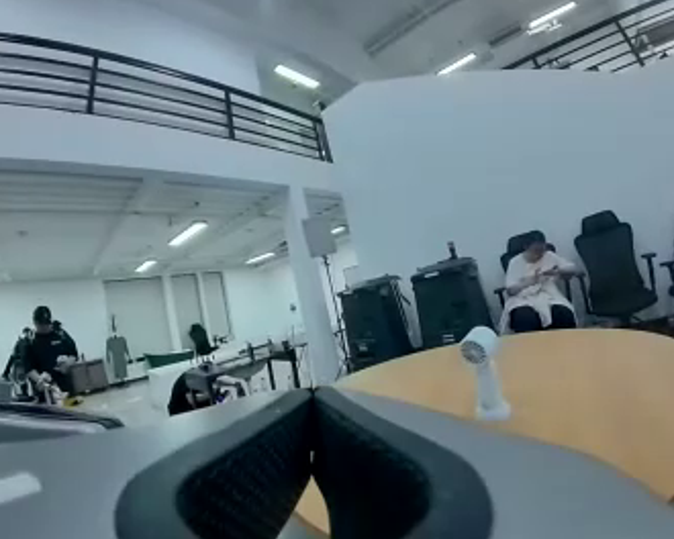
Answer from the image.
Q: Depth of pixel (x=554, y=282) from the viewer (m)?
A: 2.203 m
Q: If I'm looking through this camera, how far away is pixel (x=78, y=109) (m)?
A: 1.896 m
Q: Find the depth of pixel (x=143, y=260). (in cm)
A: 507.3 cm
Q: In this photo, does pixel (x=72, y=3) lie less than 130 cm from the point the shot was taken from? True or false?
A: False
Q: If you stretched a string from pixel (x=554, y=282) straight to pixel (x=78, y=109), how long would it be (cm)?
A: 420.1 cm
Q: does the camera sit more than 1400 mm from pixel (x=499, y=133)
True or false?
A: True
